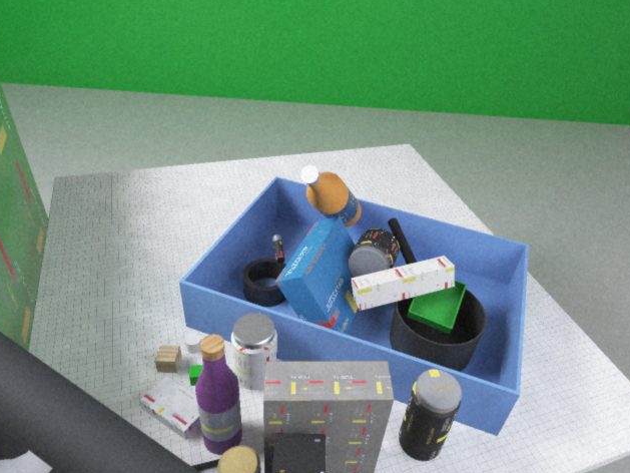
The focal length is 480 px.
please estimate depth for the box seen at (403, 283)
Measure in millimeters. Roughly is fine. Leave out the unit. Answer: 877
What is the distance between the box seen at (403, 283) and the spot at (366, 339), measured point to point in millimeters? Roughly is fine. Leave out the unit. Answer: 149
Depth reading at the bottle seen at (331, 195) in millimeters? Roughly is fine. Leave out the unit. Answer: 890
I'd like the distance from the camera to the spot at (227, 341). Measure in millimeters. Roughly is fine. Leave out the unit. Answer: 932
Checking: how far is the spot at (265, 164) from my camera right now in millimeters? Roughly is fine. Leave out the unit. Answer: 1446
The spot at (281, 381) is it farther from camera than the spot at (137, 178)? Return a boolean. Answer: false
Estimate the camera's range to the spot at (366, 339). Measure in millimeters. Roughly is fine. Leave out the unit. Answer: 947
